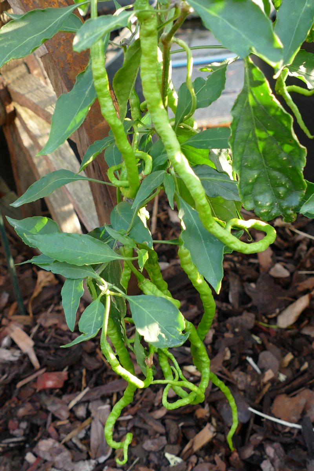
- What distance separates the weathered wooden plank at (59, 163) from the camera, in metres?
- 1.078 m
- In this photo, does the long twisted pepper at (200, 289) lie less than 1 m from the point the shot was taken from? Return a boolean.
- True
